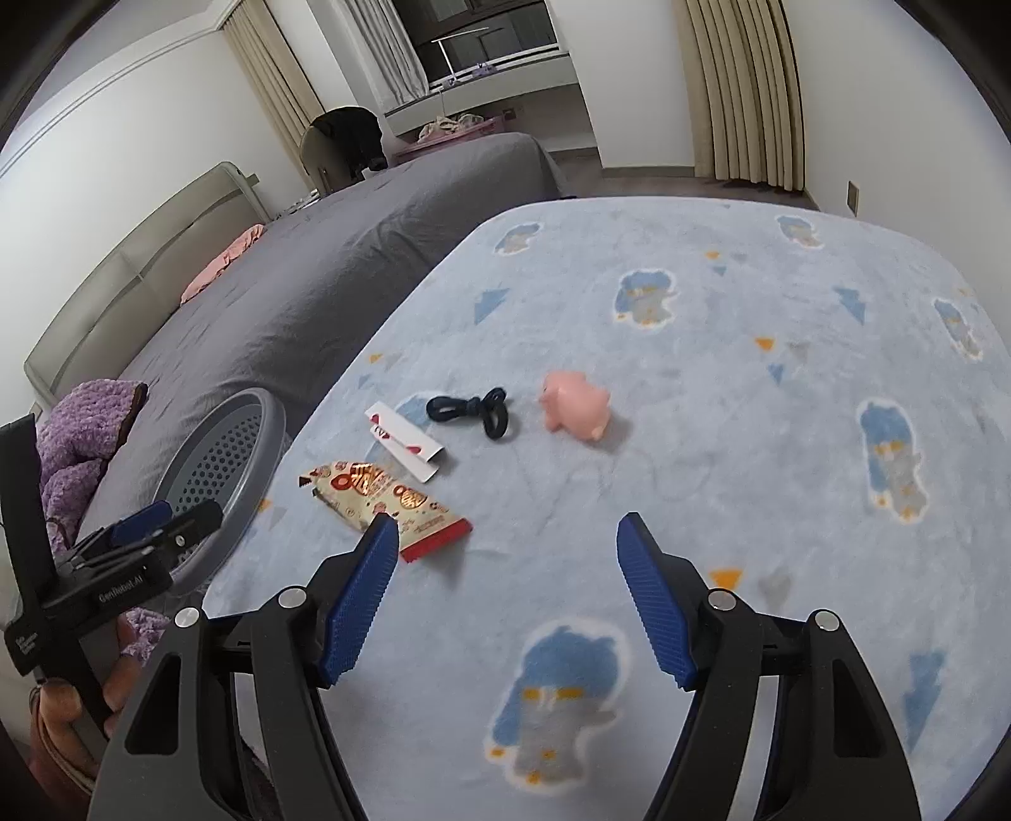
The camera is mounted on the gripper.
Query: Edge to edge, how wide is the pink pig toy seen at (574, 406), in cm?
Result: 4.2 centimetres
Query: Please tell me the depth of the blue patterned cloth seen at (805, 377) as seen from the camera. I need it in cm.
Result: 20.3 centimetres
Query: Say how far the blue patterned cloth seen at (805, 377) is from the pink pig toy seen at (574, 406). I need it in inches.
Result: 6.5 inches
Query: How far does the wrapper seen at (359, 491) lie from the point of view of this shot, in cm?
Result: 23.2 centimetres
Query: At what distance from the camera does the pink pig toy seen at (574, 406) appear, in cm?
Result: 21.6 centimetres
